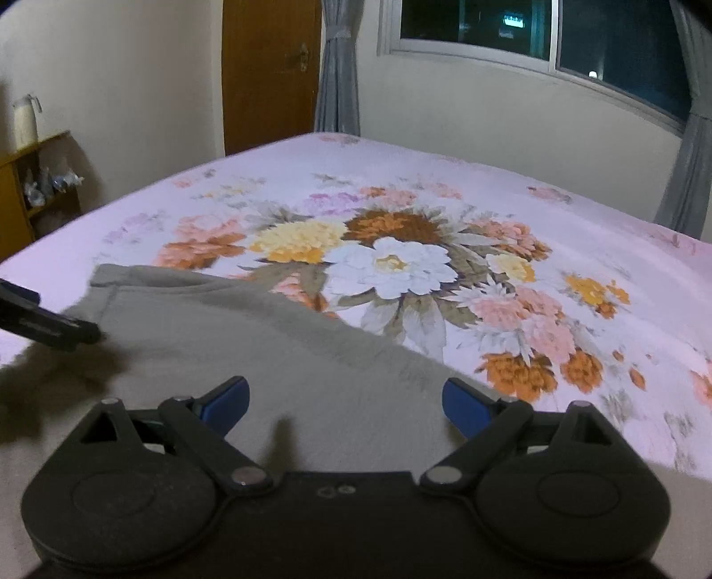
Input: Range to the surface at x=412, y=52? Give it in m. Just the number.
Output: 1.286
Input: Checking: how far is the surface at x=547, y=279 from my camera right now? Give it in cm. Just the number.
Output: 33.3
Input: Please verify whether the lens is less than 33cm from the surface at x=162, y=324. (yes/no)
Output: yes
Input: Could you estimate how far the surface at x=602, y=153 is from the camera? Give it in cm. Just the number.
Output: 106.2
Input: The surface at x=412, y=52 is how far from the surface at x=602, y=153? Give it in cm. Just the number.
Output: 103.2
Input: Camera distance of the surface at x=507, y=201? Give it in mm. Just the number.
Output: 560
